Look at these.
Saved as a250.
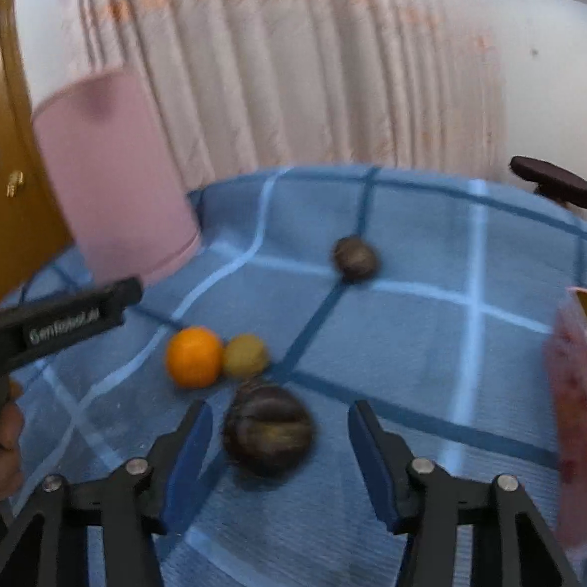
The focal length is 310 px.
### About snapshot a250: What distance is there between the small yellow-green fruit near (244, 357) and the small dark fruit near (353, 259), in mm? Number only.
113

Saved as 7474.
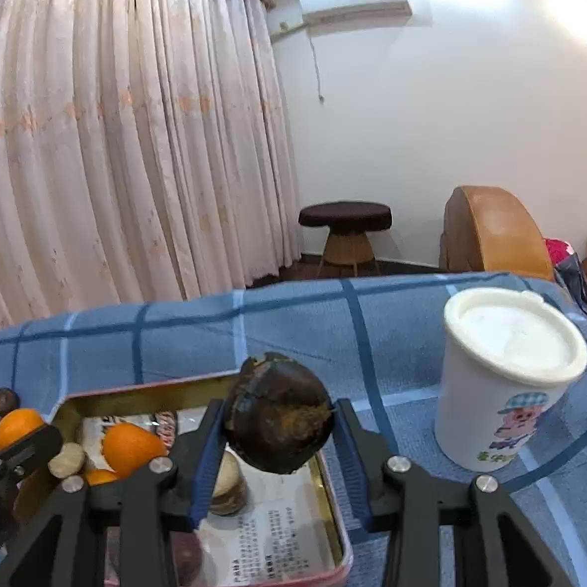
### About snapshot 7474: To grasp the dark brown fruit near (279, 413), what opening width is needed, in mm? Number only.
39

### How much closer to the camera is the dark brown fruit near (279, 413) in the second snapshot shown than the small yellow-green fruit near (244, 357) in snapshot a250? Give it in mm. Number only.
66

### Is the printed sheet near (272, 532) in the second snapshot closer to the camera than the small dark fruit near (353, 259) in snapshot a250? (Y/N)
Y

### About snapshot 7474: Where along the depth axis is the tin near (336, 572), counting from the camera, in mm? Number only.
91

